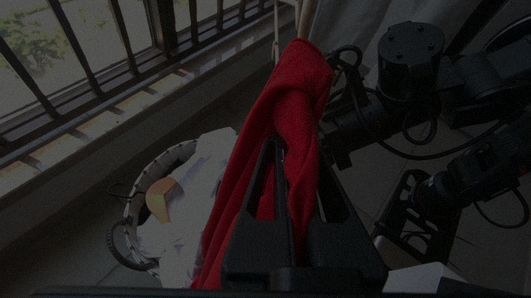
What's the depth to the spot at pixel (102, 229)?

The camera is 0.937 m from the spot at pixel (102, 229).

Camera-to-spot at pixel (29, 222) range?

About 0.817 m from the camera.

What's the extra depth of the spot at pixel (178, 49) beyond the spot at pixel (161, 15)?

Roughly 0.147 m.

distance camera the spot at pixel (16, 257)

Roughly 0.861 m.

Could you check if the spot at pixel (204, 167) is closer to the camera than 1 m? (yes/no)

Yes

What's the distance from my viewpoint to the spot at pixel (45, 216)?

0.852 m, roughly.

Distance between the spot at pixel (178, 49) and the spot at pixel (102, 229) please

approx 0.695 m

